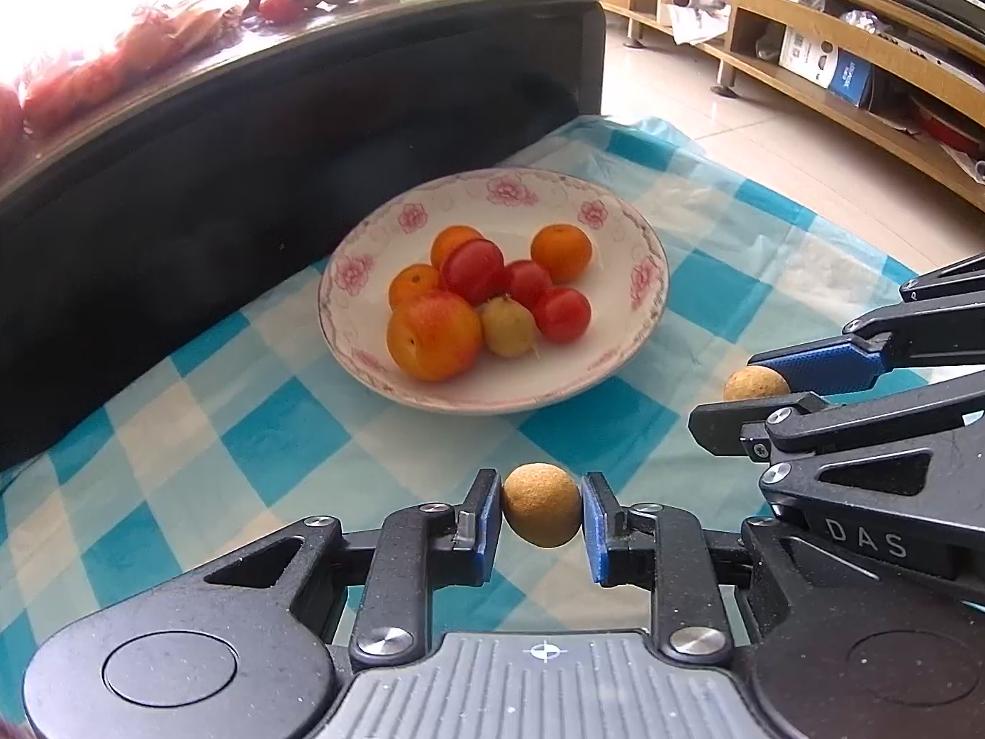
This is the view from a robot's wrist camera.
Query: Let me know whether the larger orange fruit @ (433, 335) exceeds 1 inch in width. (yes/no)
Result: Yes
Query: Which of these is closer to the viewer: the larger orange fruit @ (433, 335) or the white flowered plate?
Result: It's the larger orange fruit.
